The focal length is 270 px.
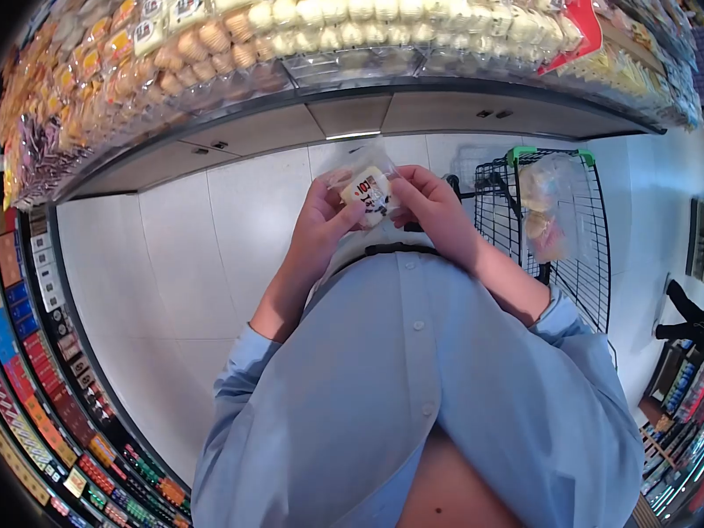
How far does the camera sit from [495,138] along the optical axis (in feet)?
3.89

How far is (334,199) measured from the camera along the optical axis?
0.36 m

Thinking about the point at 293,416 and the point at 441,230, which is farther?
the point at 441,230

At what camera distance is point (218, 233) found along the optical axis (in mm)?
1368

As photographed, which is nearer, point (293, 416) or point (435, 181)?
point (293, 416)

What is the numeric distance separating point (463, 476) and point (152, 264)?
1.91m

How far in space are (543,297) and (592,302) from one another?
0.75m

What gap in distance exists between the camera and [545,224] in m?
0.80

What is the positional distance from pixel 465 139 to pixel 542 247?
702 millimetres

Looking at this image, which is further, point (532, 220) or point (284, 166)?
point (284, 166)

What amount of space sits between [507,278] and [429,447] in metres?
0.23

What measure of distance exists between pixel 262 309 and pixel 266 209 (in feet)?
3.71

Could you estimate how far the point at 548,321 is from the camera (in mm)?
286

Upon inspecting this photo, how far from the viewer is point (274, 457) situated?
172 mm

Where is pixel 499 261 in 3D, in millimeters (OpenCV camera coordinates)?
(188, -3, 309)

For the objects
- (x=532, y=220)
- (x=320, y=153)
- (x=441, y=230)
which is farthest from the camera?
(x=320, y=153)

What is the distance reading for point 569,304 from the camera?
0.28 m

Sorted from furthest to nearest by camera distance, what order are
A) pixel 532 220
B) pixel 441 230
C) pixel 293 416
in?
pixel 532 220 → pixel 441 230 → pixel 293 416

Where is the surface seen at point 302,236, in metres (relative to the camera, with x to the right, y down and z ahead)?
(-0.061, -0.033, 0.327)

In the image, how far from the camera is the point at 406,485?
13.2 cm

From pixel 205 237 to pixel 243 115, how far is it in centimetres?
84.9

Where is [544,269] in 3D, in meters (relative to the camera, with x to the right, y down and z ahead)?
(0.868, 0.030, 1.003)

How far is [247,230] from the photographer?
4.560 ft
